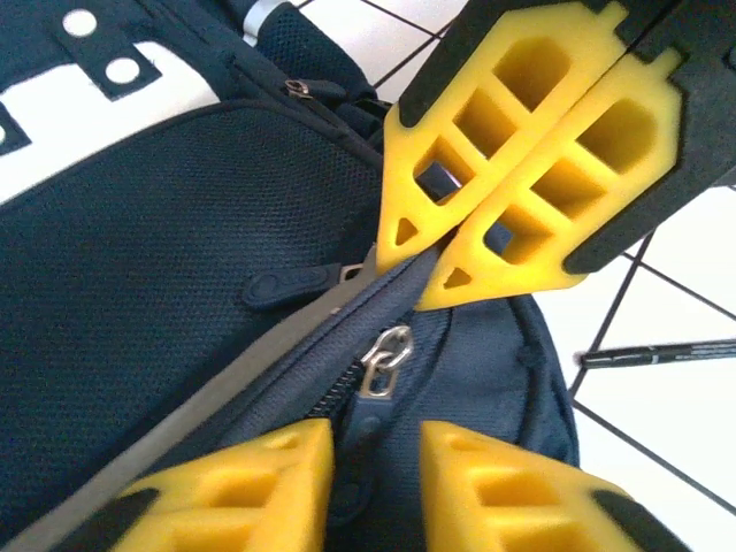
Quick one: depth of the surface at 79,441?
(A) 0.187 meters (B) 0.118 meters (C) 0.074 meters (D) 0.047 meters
B
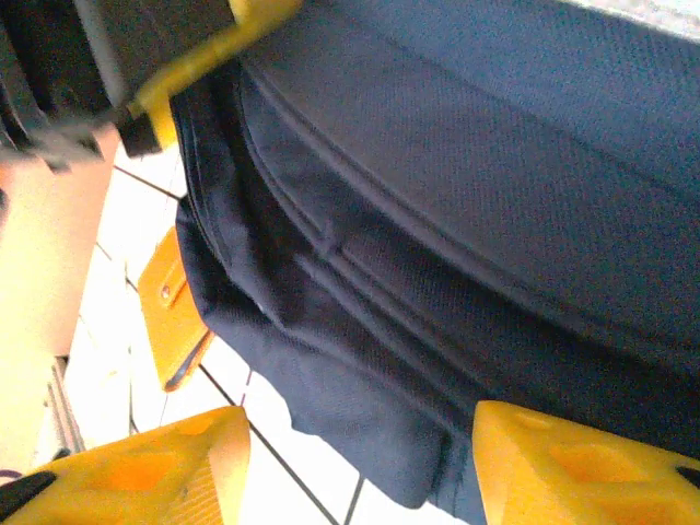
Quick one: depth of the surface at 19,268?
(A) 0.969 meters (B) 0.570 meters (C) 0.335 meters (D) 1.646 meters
B
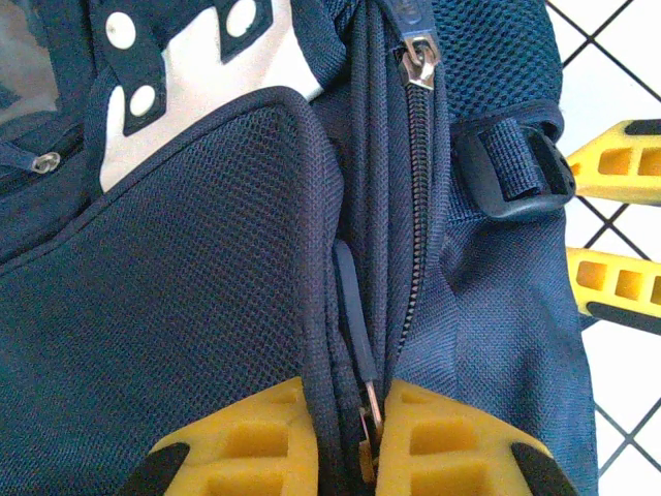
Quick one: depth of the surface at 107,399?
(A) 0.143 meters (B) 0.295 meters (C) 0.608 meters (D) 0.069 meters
A
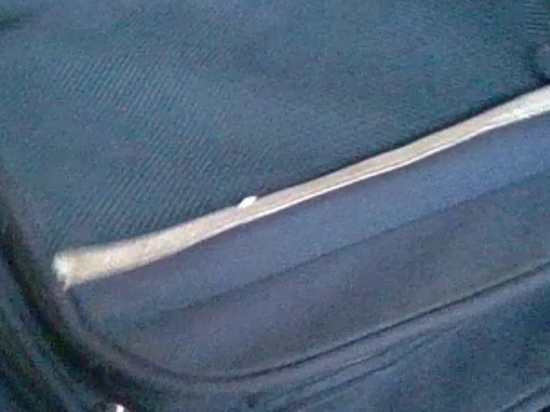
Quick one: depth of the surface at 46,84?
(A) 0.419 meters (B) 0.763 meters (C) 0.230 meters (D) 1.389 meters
C
